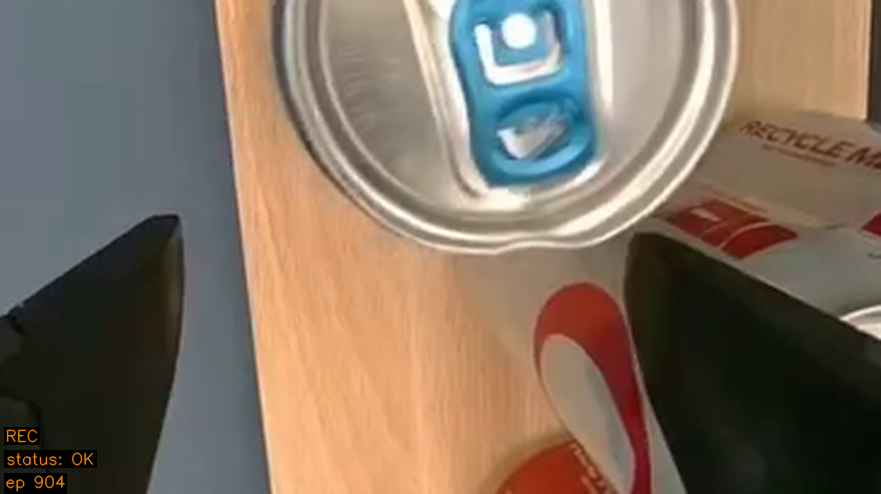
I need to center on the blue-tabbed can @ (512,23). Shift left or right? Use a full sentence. Relative to my fingers, the blue-tabbed can @ (512,23) is on my right.
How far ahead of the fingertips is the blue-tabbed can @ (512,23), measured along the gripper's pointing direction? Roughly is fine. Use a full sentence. For the fingertips to be even with the blue-tabbed can @ (512,23), the arm must advance 1 centimeter.
